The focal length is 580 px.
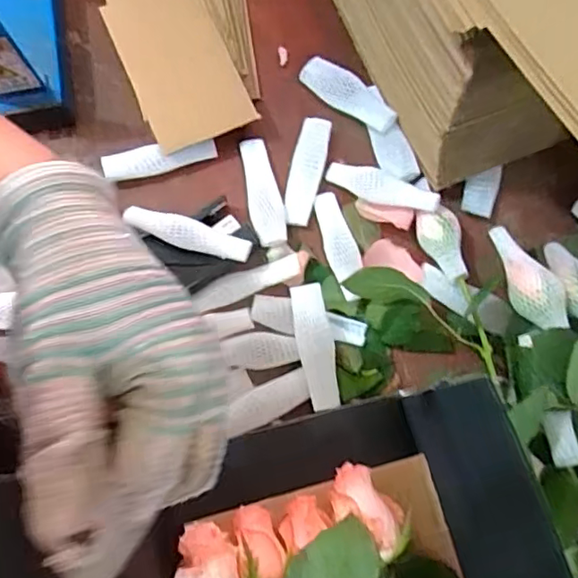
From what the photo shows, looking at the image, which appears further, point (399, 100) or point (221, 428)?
point (399, 100)

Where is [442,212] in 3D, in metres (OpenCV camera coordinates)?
(0.114, -0.057, 0.432)

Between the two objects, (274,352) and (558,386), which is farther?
(274,352)

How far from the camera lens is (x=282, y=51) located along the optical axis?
1.607 ft

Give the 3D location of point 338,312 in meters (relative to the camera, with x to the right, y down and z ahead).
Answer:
(0.037, 0.018, 0.436)

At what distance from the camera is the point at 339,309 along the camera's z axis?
0.439 m

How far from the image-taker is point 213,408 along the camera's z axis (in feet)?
0.685

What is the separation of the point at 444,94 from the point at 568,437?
0.760ft

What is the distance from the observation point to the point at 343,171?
1.508 ft

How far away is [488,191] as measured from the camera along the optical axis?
457 millimetres

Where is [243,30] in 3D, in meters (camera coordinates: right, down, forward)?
(-0.038, -0.218, 0.495)

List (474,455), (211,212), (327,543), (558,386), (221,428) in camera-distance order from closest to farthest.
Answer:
(221,428) < (327,543) < (558,386) < (474,455) < (211,212)

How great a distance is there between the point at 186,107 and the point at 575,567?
562mm

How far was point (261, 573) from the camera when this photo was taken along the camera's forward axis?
284mm

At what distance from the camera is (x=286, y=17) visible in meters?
0.497

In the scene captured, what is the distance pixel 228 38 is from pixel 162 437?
37.3cm

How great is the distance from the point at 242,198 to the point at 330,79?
120 mm

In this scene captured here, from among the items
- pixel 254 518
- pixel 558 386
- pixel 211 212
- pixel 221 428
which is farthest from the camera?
pixel 211 212

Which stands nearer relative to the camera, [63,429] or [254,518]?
[63,429]

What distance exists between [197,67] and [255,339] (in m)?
0.341

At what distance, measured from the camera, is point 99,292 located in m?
0.224

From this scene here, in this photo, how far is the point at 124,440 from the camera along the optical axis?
0.187 m

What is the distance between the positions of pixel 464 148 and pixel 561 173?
89 mm
